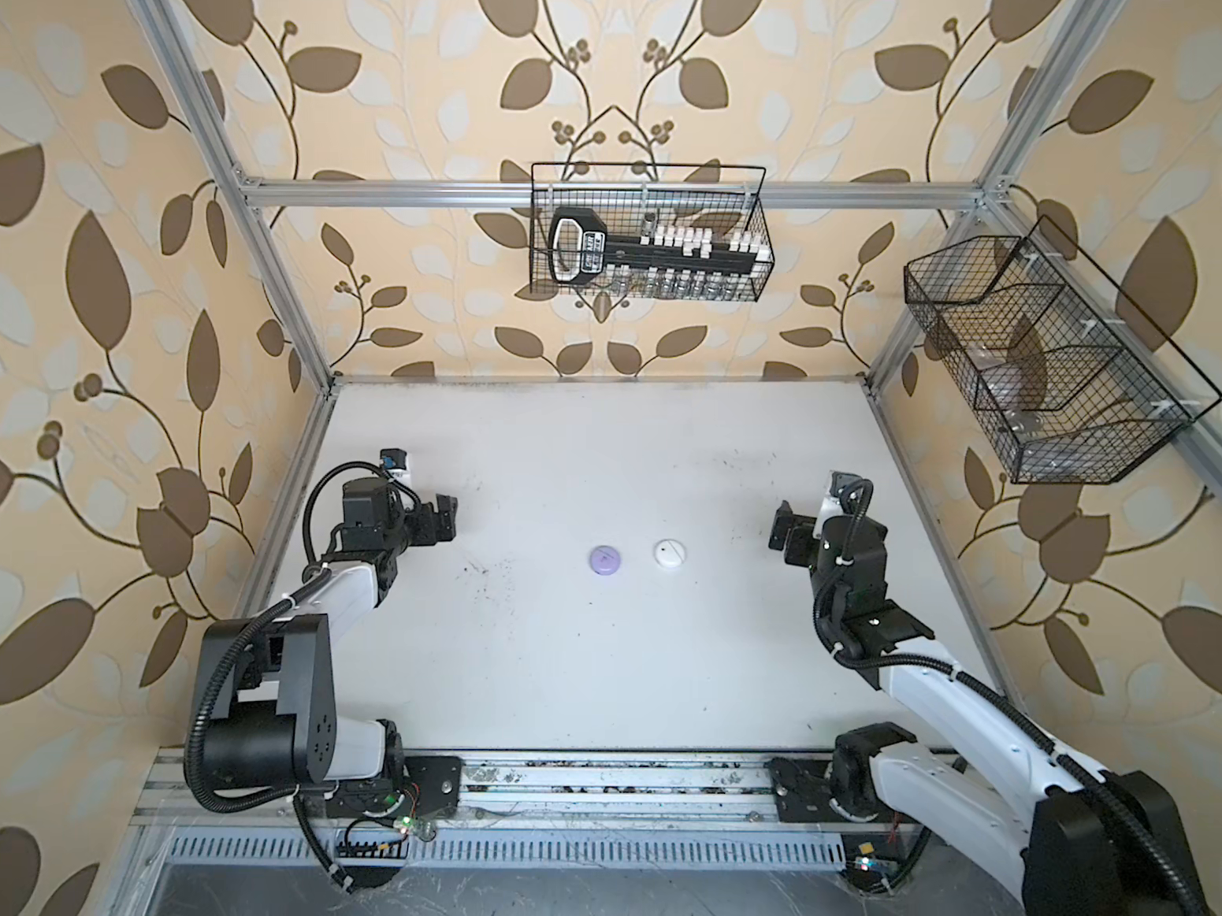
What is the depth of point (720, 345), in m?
1.193
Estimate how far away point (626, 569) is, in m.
0.956
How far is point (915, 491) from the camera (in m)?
1.106
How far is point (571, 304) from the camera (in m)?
1.119
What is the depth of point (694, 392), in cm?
120.8
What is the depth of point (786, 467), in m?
1.087
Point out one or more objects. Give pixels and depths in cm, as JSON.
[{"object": "white earbud charging case", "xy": [670, 553], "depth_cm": 95.5}, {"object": "purple earbud charging case", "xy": [604, 560], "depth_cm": 94.3}]
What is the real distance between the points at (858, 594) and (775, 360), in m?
0.691
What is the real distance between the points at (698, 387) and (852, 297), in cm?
32.9
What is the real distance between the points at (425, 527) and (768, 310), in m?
0.765
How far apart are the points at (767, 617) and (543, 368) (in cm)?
65.2
